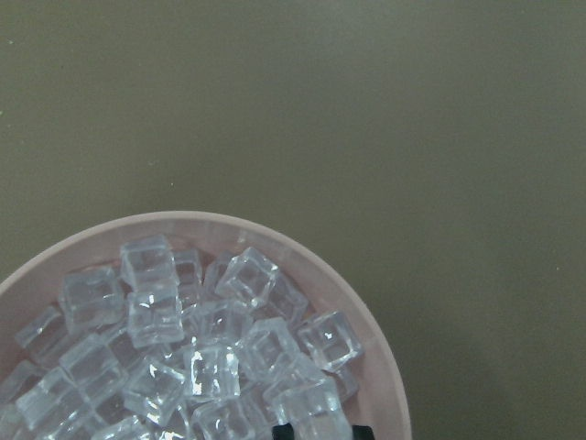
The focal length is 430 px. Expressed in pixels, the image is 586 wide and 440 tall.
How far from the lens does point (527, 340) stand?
30.0 cm

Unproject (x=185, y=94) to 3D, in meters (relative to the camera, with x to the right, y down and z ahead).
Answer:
(-0.075, -0.089, 0.297)

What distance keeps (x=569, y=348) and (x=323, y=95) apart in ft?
0.828

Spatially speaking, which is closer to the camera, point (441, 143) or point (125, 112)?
point (125, 112)

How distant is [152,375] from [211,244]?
0.232ft

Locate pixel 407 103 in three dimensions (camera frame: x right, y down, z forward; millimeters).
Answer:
(85, -88, 315)

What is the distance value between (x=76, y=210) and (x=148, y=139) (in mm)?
66

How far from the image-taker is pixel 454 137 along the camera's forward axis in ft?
1.034

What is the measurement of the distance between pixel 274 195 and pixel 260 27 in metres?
0.126

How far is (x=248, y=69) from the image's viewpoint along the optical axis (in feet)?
1.001

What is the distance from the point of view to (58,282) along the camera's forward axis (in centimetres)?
20.9

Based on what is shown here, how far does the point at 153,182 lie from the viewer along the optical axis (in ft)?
0.939

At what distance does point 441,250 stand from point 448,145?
7.8cm

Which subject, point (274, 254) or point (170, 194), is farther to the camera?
point (170, 194)

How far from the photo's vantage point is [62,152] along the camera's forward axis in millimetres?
282

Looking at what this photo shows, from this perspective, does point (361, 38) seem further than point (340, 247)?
Yes

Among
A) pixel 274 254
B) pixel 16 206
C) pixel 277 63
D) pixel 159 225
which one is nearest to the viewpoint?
pixel 159 225

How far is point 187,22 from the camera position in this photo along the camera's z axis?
1.001 feet

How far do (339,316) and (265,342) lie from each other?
1.61 inches

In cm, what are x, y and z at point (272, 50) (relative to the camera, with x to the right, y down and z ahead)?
(-1.5, -12.4, 30.9)

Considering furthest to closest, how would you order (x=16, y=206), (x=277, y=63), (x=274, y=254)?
(x=277, y=63) → (x=16, y=206) → (x=274, y=254)

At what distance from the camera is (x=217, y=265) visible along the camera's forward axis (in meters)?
0.228

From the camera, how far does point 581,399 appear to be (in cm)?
29.8
